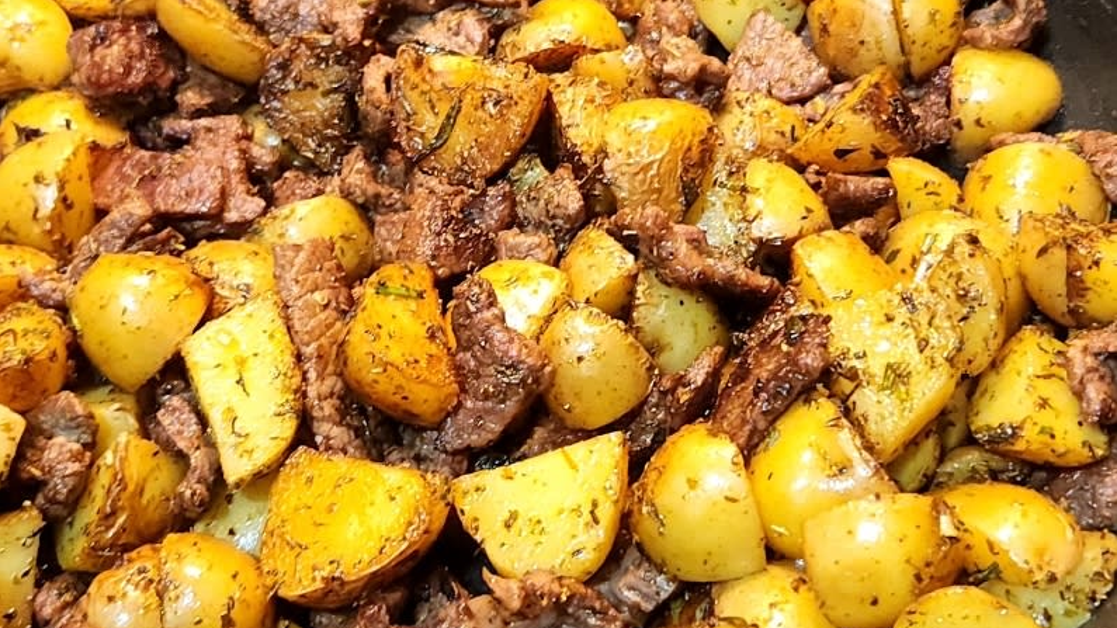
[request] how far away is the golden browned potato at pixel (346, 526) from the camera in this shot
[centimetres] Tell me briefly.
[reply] Estimated at 38.3 cm.
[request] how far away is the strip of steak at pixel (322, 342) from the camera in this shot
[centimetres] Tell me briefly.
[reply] Estimated at 41.3 cm.
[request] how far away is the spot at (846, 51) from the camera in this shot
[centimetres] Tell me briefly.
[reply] Estimated at 46.2 cm.
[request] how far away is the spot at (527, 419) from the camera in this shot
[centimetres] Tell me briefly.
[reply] Estimated at 41.4 cm.
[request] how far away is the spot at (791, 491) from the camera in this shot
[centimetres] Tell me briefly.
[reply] Estimated at 38.1 cm.
